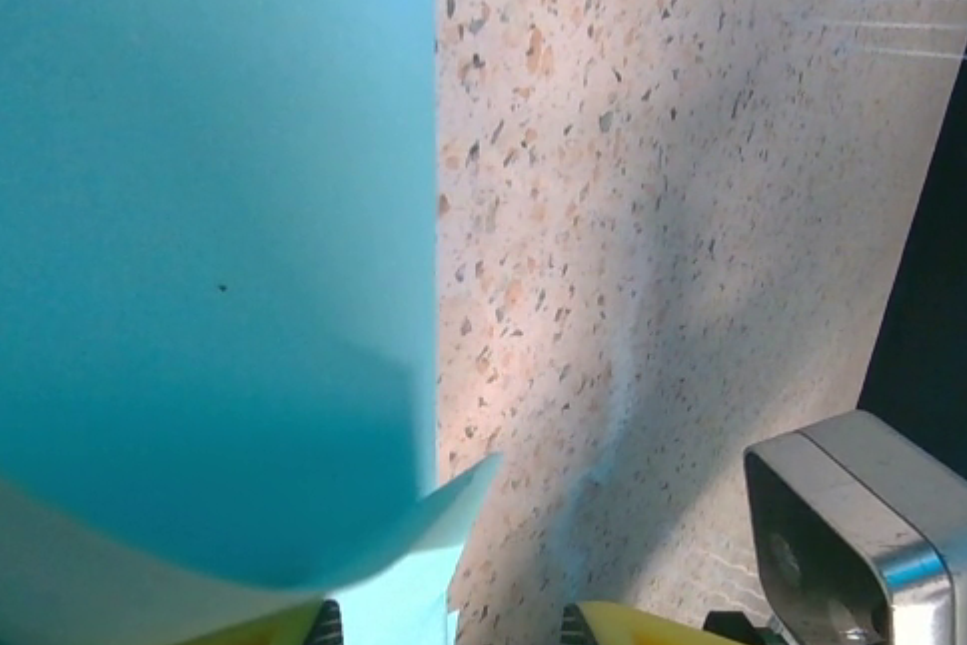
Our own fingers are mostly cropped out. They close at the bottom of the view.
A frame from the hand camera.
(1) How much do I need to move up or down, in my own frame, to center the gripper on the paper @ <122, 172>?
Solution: up: 2.3 in
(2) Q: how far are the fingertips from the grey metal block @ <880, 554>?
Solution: roughly 2.7 in
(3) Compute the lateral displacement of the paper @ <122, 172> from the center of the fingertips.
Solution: left: 1.0 in
